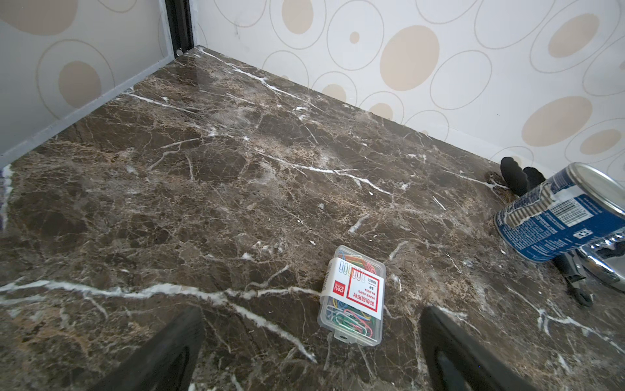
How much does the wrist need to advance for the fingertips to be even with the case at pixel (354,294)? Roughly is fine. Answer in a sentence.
Projected onto the approach axis, the distance from the fingertips to the case at pixel (354,294) comes to 0.07 meters.
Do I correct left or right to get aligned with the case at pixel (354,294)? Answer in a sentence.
To reach the case at pixel (354,294), the hand has to go right.
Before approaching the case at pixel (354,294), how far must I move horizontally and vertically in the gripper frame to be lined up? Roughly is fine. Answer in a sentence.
In the gripper's own frame, pointing the fingers straight at the case at pixel (354,294) calls for a shift of 0.04 meters to the right and 0.07 meters down.
